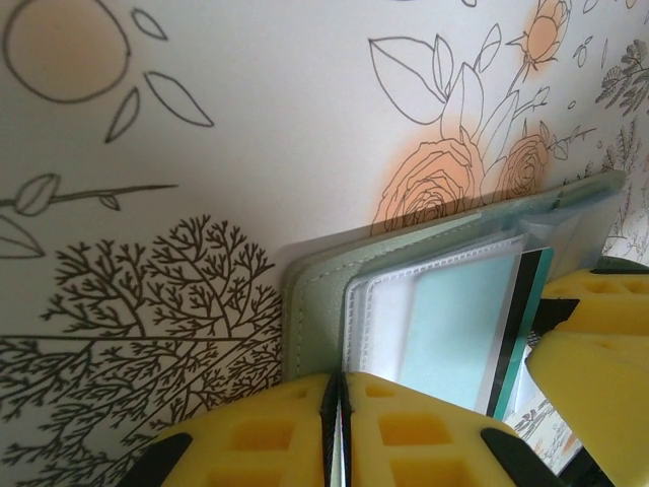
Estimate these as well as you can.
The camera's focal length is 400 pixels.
Where along the depth axis is the card holder at (315, 305), counting from the camera? About 8.0 cm
Please report the distance between the lens and the spot at pixel (97, 90). About 4.8 cm
Camera-to-spot at pixel (313, 163) range? About 7.1 cm
Judge whether the spot at pixel (591, 298) lies more than 21 cm away from the camera. Return a boolean. False
Say whether the spot at pixel (378, 105) is located less than 12 cm from the camera that shot this. Return a boolean. True
